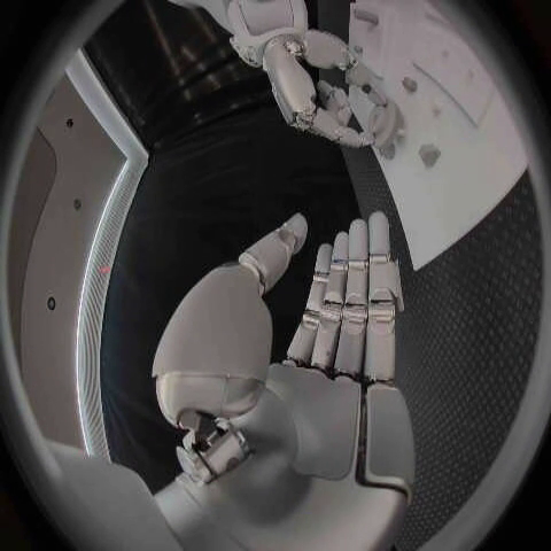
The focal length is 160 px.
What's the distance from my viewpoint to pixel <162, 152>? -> That's 118.3 centimetres.
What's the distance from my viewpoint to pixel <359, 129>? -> That's 27.7 centimetres.
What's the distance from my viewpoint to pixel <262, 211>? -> That's 73.8 centimetres.
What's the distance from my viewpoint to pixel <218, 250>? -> That's 70.9 centimetres.
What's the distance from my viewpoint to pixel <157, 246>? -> That's 78.4 centimetres.
